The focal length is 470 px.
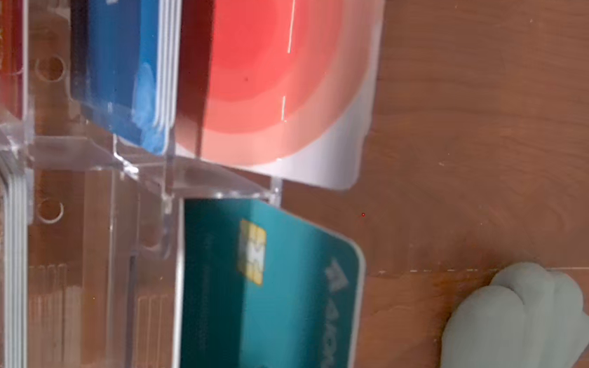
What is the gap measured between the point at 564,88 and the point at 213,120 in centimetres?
24.6

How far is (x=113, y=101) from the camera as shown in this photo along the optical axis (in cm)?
9.1

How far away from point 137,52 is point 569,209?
11.36 inches

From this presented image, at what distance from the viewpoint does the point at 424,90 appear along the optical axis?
238mm

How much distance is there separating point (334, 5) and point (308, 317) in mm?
50

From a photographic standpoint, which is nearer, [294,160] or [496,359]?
[294,160]

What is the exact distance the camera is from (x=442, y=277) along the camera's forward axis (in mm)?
272

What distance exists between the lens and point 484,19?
0.807ft

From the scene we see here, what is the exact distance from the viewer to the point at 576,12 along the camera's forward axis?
27.5 cm

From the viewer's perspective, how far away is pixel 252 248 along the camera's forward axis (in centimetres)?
9.2

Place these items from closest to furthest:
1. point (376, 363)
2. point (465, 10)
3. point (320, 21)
point (320, 21) < point (465, 10) < point (376, 363)

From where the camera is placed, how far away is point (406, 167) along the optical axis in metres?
0.244

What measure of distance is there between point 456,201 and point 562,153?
0.236 feet

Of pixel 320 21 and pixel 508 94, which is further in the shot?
pixel 508 94

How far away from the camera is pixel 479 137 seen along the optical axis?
0.262 m

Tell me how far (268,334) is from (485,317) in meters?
0.202

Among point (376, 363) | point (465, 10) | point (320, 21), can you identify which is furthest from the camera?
point (376, 363)

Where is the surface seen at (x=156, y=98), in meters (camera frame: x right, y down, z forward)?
(-0.024, -0.014, 0.078)

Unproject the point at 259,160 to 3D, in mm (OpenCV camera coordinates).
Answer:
(-7, -4, 90)

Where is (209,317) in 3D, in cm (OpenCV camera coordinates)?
(-1.9, 2.6, 10.0)

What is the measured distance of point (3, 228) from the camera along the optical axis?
0.089 meters

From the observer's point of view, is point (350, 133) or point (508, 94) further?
point (508, 94)
